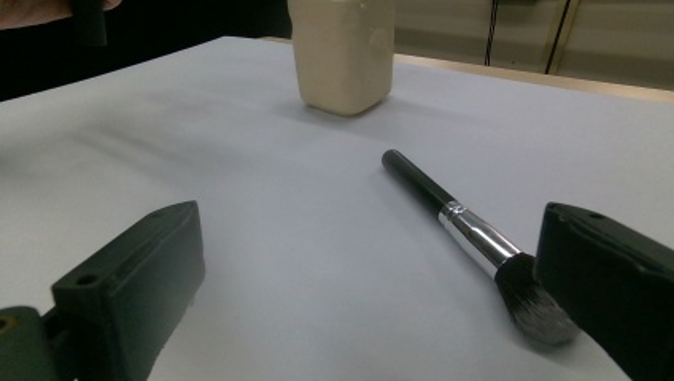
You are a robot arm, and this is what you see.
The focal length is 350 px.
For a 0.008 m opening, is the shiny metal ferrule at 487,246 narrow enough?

No

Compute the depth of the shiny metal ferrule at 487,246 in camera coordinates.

Approx. 17.9 cm

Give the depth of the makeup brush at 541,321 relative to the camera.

Approx. 14.7 cm

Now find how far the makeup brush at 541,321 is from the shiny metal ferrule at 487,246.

Approx. 4.3 cm

